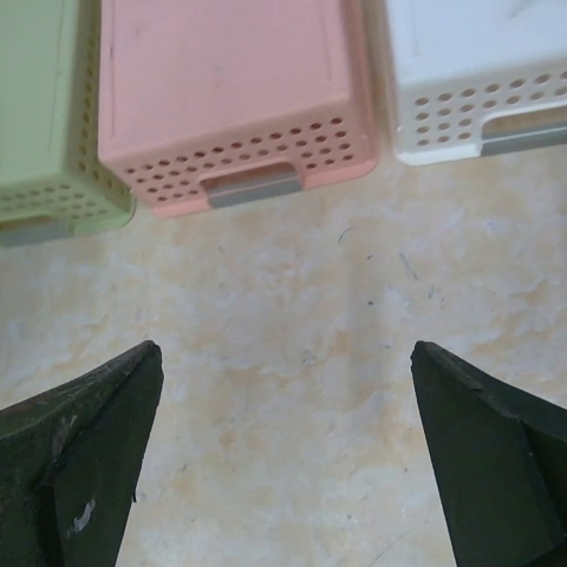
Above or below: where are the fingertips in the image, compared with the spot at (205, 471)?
Above
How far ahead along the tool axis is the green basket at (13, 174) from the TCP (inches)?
8.6
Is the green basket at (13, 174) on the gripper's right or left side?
left
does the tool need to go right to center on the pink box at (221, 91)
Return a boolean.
False
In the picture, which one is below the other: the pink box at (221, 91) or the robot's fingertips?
The robot's fingertips
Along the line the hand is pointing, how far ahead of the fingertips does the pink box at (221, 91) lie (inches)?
9.1
